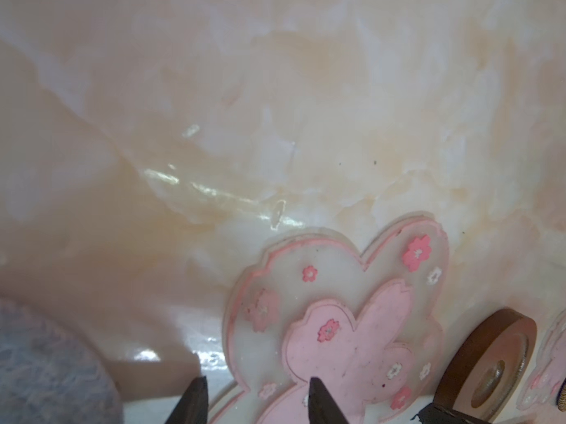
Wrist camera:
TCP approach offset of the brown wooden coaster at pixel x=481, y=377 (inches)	3
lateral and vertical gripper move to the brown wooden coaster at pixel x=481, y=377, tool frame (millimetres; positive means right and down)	[161, 88]
